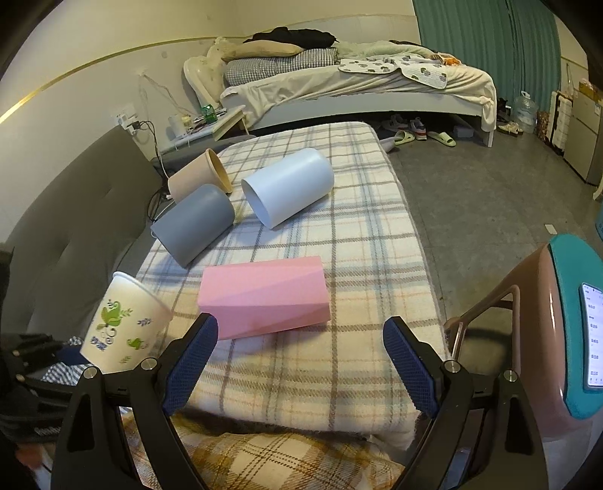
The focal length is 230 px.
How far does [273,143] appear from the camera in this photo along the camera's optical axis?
0.496m

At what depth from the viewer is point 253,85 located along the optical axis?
1.258m

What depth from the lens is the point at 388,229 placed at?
0.800 feet

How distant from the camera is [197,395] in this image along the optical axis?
0.166m

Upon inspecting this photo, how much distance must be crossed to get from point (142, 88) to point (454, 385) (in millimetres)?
1563

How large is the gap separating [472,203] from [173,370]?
124.3 cm

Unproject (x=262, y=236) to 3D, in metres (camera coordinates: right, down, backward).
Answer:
(-0.048, -0.021, -0.286)

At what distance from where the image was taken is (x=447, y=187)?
3.307ft

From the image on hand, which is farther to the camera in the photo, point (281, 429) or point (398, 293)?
point (398, 293)

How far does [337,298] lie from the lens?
205mm

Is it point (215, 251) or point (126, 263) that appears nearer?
point (215, 251)

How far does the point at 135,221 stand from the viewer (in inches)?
30.88

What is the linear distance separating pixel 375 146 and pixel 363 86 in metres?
1.166

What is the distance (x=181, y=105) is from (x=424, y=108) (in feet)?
5.285

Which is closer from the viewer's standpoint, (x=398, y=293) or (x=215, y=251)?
(x=398, y=293)

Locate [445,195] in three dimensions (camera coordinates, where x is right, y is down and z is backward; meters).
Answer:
(0.723, -0.292, -0.973)

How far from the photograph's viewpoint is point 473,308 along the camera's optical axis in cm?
43.9

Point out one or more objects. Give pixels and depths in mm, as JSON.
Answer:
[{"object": "paper cup", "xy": [123, 323], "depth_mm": 134}, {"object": "pink faceted cup", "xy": [263, 301], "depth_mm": 160}]
